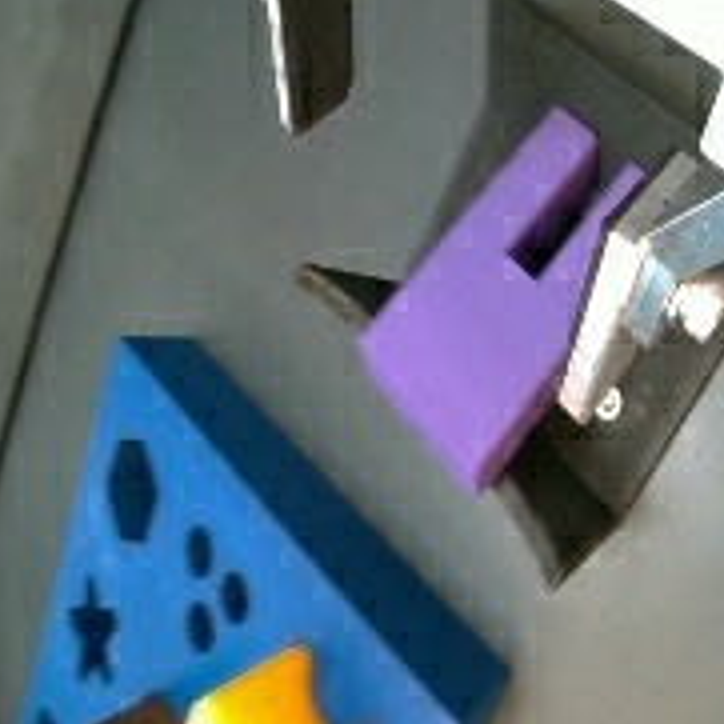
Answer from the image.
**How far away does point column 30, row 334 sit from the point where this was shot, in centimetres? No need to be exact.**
It's 48 cm away.

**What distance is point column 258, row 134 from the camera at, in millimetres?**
Somewhere near 347 mm.

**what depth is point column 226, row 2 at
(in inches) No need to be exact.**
Roughly 14 in from the viewpoint.

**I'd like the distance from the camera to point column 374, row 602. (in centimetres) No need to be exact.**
Looks like 26 cm.

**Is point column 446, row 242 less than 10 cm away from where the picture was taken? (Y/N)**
N

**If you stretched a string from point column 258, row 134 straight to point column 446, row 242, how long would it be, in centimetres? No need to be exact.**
Somewhere around 17 cm.

